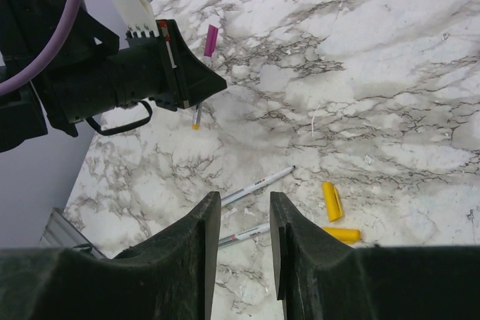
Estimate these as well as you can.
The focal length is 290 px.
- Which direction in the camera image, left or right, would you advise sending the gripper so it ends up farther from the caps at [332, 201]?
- left
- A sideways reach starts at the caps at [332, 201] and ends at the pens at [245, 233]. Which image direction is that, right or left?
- left
